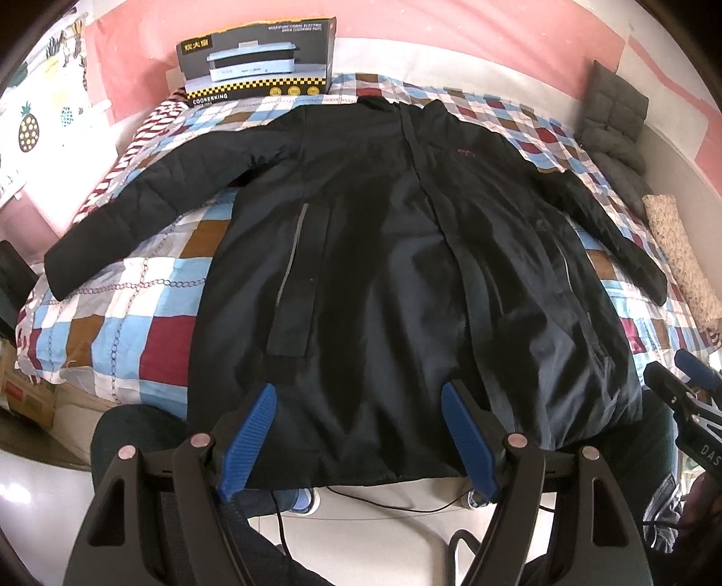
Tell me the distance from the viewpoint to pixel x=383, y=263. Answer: 9.4 in.
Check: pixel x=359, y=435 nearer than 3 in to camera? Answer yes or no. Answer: No.
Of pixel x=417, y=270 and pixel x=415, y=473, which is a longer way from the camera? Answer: Pixel x=417, y=270.
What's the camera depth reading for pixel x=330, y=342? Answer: 8.5 in.
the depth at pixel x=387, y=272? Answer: 9.2 in.
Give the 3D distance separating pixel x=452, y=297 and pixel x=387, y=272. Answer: 2.5 in.
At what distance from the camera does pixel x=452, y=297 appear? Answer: 9.3 in.
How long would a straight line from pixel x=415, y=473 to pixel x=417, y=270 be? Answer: 6.9 in.
